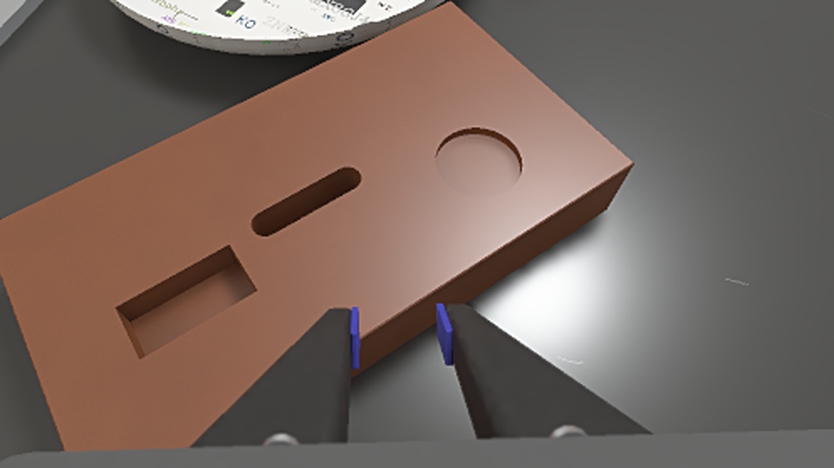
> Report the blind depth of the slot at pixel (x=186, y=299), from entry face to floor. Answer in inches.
0.5
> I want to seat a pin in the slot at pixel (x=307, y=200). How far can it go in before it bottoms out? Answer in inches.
0.7
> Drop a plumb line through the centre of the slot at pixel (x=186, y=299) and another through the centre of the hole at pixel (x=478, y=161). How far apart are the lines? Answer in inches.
4.4
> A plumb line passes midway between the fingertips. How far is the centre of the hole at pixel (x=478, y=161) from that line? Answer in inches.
3.3
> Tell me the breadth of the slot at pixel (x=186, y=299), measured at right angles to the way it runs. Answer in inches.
0.8
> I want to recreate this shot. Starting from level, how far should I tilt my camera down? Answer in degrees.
60
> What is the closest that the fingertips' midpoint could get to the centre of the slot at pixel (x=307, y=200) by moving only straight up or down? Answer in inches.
2.7
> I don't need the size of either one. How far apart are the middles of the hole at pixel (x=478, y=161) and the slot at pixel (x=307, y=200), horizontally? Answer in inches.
2.5
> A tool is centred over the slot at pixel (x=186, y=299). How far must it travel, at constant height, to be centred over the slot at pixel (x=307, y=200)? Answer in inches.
2.1
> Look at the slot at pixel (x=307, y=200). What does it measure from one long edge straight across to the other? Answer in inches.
0.4
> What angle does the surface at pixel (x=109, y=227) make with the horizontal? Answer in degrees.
0
